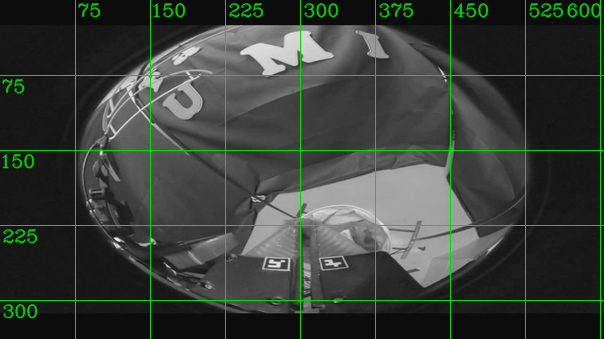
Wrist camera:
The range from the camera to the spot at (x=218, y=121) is 0.944 m.
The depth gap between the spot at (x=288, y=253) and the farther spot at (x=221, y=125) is 0.881 m.
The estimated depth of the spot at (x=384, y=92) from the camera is 0.642 m.
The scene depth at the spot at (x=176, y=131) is 1.015 m.
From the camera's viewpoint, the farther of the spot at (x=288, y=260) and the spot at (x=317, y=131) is the spot at (x=317, y=131).
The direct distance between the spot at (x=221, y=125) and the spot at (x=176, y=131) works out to 0.553 m.
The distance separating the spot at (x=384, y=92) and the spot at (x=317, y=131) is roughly 0.534 m.
